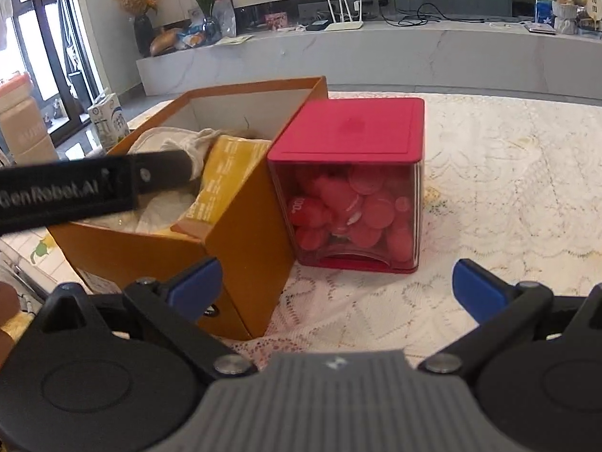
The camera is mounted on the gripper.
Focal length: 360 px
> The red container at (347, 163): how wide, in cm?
11.4 cm
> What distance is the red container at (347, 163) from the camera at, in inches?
10.1 in
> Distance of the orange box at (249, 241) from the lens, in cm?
25.3 cm
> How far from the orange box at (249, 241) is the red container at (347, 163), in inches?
3.6 in
